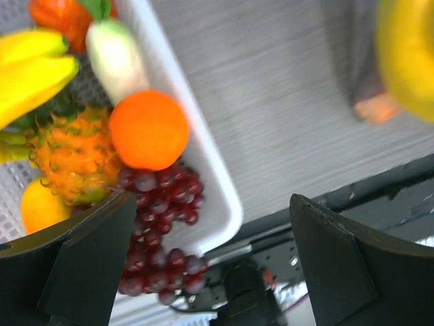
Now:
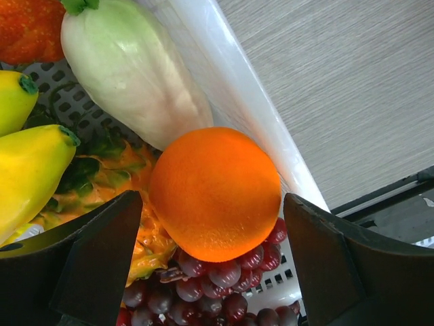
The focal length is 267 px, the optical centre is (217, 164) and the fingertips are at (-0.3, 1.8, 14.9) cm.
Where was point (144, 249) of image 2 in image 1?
[97, 168]
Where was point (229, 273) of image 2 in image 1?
[147, 180]
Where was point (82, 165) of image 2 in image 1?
[74, 106]
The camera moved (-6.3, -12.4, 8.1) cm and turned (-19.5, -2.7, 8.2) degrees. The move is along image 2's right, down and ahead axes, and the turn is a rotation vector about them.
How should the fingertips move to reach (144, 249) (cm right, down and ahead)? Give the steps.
Same point in image 1: (97, 168)
Lens distortion: small
With the camera's turn undone = (97, 168) rotated by (19.5, 2.7, -8.2) degrees = (102, 92)
Disparity in y = 92 − 249 = -157 px
Pixels from centre = 92 − 164 = -72 px
Depth = (focal length × move down − pixels from centre × move ahead) ÷ disparity = (267 × (-12.4) − (-72) × 8.1) ÷ (-157) = (-3310.8 − (-583.2)) ÷ (-157) = -2727.6 ÷ (-157) = 17.4 cm
Right of the camera = (x − centre x) × depth ÷ focal length = (144 − 217) × 17.4 ÷ 267 = -4.8 cm
Down from the camera = (y − centre y) × depth ÷ focal length = (249 − 164) × 17.4 ÷ 267 = 5.5 cm
From the fingertips = (right, down, depth) − fingertips = (-4.8, 5.5, 17.4) − (-0.3, 1.8, 14.9) = (-4.5, 3.7, 2.5) cm
Between the fingers? no
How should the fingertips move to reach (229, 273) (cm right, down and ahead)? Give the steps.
Same point in image 1: (147, 180)
Lens distortion: small
With the camera's turn undone = (147, 180) rotated by (19.5, 2.7, -8.2) degrees = (155, 97)
Disparity in y = 97 − 273 = -176 px
Pixels from centre = 97 − 164 = -67 px
Depth = (focal length × move down − pixels from centre × move ahead) ÷ disparity = (267 × (-12.4) − (-67) × 8.1) ÷ (-176) = (-3310.8 − (-542.7)) ÷ (-176) = -2768.1 ÷ (-176) = 15.7 cm
Right of the camera = (x − centre x) × depth ÷ focal length = (229 − 217) × 15.7 ÷ 267 = 0.7 cm
Down from the camera = (y − centre y) × depth ÷ focal length = (273 − 164) × 15.7 ÷ 267 = 6.4 cm
From the fingertips = (right, down, depth) − fingertips = (0.7, 6.4, 15.7) − (-0.3, 1.8, 14.9) = (1.0, 4.6, 0.8) cm
Between the fingers? no
